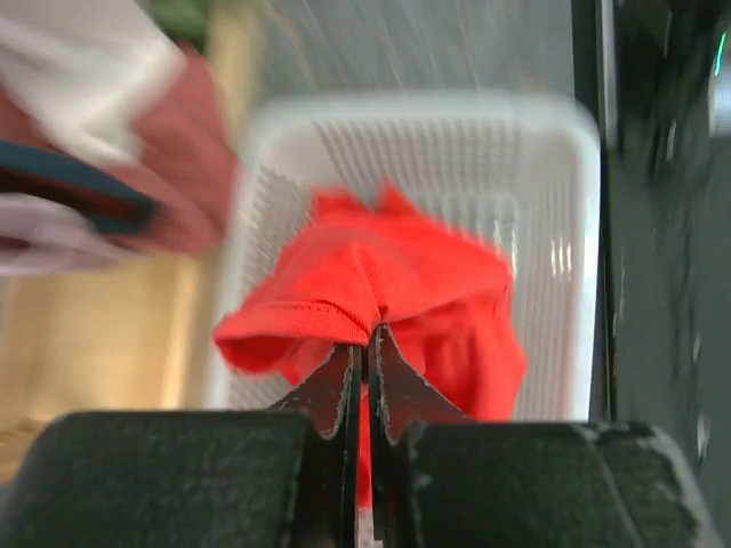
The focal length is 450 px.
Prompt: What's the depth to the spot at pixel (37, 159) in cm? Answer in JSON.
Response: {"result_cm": 25.1}

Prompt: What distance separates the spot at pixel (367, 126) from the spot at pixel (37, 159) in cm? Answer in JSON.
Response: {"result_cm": 21.9}

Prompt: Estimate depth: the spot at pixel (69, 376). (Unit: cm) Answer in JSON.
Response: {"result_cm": 49.3}

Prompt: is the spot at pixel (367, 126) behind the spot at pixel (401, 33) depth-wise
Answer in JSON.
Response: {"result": false}

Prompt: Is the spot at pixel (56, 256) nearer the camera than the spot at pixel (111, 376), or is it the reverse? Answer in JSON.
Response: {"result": "spot at pixel (56, 256)"}

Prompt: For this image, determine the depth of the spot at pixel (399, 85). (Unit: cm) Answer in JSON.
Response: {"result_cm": 45.9}

